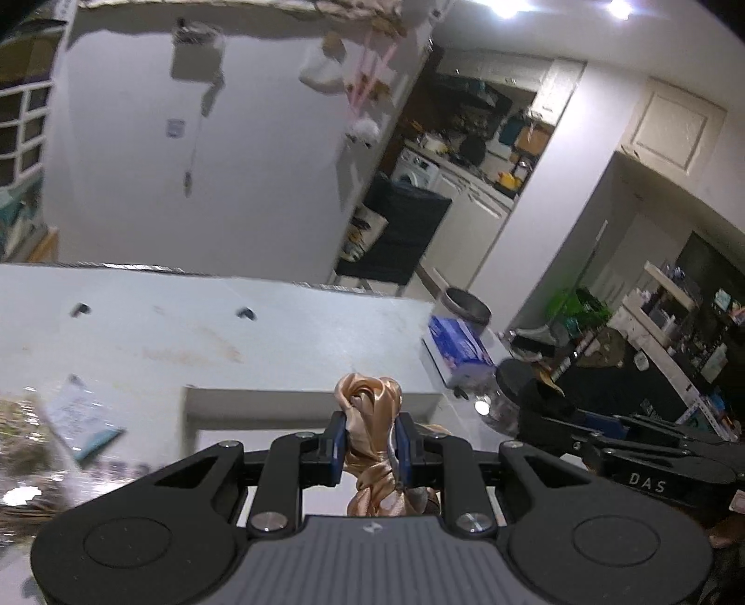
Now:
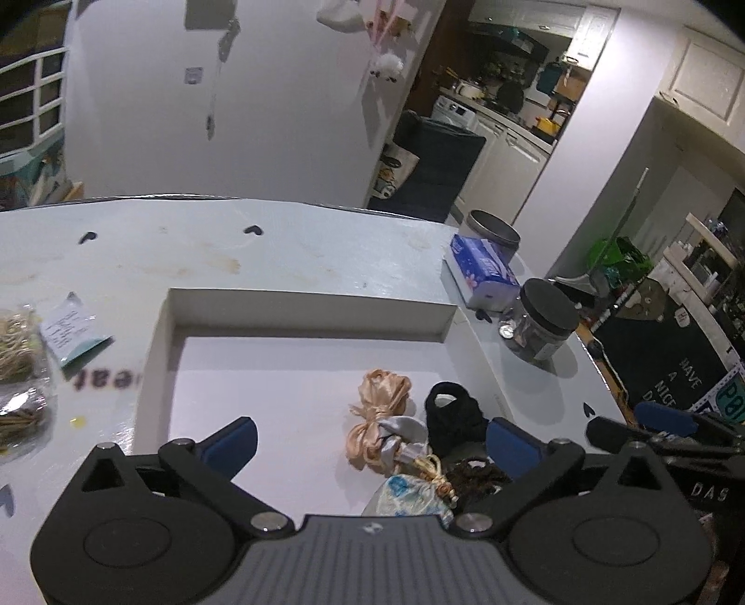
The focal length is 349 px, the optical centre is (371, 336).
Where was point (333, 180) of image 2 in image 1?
[305, 243]
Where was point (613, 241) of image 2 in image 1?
[572, 293]
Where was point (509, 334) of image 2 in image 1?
[485, 411]
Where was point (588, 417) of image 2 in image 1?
hidden
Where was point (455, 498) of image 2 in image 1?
hidden
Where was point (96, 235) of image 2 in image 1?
[89, 309]
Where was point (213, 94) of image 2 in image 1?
[193, 150]
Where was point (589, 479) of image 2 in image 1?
on the gripper
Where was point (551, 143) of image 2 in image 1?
[512, 198]
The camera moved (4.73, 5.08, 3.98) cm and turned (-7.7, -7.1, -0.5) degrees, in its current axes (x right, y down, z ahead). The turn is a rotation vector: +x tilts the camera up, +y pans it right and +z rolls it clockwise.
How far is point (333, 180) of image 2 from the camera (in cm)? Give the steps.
Same point in image 1: (305, 243)
Lens distortion: too large to triangulate
Estimated depth ≈ 112.9 cm
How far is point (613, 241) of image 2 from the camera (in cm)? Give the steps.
Same point in image 1: (572, 293)
Lens distortion: too large to triangulate
Estimated depth ≈ 134.4 cm
